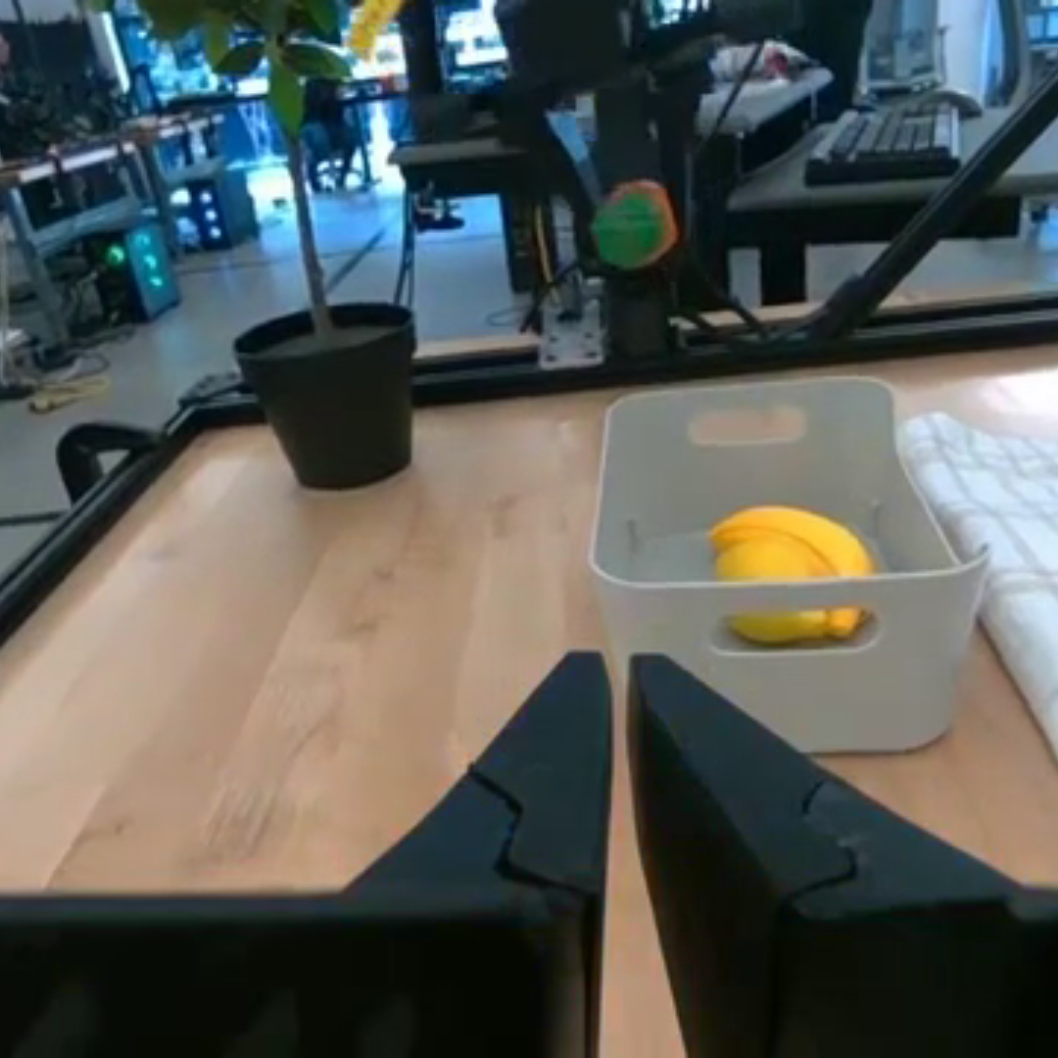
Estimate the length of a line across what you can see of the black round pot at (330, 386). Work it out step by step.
True size: about 9.2 cm
Edges: (266, 410), (408, 385)
Size in the image = sqrt((408 - 266)^2 + (410 - 385)^2) = 144 px
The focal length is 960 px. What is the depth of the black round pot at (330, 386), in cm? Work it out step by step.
Distance from the camera = focal length * true size / size in the image = 960 * 9.2 / 144 = 61.3 cm
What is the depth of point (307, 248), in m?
0.615
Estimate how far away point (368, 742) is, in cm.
39.9
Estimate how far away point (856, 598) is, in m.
0.314
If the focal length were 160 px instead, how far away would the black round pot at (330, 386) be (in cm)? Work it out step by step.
Distance from the camera = focal length * true size / size in the image = 160 * 9.2 / 144 = 10.2 cm
